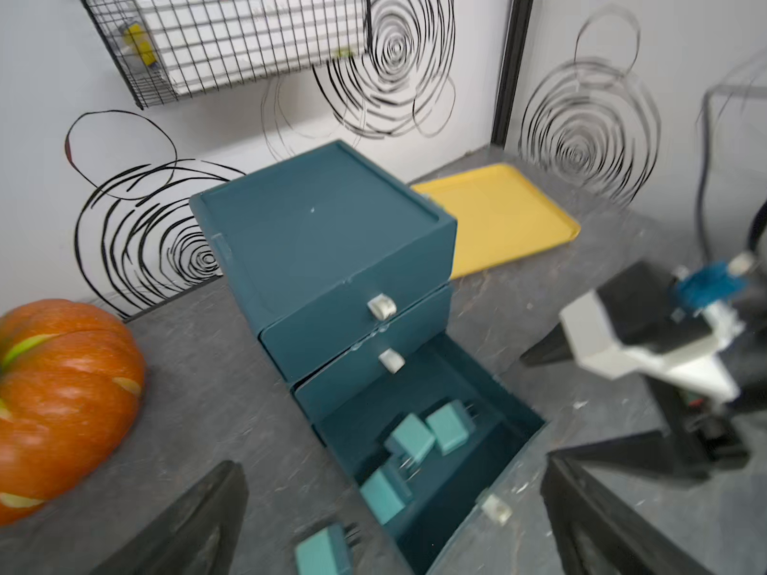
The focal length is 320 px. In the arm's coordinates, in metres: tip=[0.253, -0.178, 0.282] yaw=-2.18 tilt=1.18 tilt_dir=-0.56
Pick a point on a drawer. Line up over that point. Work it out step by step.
Drawer: at (321, 236)
Spot straight below the gripper: (427, 551)
Gap right in the picture: about -0.071 m
Gap up in the picture: about 0.194 m
Picture right, in the arm's axes = (cos(yaw), sin(yaw)) = (cos(-2.18), sin(-2.18)) = (-0.572, -0.820)
Picture up, in the arm's axes = (-sin(yaw), cos(yaw)) = (0.820, -0.572)
Move = gap right * picture right + gap up * picture up = -0.071 * (-0.572, -0.820) + 0.194 * (0.820, -0.572) = (0.200, -0.053) m
Goal = tip + move = (0.253, -0.178) + (0.200, -0.053) = (0.453, -0.231) m
Length of the move = sqrt(0.200^2 + (-0.053)^2) = 0.207 m
Lined up before moving (within 0.02 m)? 0.207 >= 0.02, so no
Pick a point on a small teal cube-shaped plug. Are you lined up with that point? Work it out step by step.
Small teal cube-shaped plug: at (452, 426)
Spot straight below the gripper: (427, 551)
Gap right in the picture: about 0.037 m
Gap up in the picture: about 0.105 m
Picture right, in the arm's axes = (cos(yaw), sin(yaw)) = (cos(-2.18), sin(-2.18)) = (-0.572, -0.820)
Picture up, in the arm's axes = (-sin(yaw), cos(yaw)) = (0.820, -0.572)
Move = gap right * picture right + gap up * picture up = 0.037 * (-0.572, -0.820) + 0.105 * (0.820, -0.572) = (0.065, -0.090) m
Goal = tip + move = (0.253, -0.178) + (0.065, -0.090) = (0.318, -0.268) m
Length of the move = sqrt(0.065^2 + (-0.090)^2) = 0.111 m
Lined up (within 0.02 m)? 0.111 >= 0.02, so no
